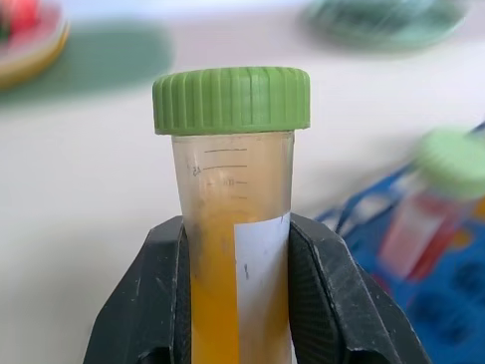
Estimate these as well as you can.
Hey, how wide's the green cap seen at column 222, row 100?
0.012 m
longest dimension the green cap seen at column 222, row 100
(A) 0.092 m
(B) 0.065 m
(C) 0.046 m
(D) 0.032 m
(D) 0.032 m
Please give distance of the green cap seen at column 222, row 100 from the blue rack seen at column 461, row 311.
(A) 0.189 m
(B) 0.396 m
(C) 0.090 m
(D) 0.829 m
(A) 0.189 m
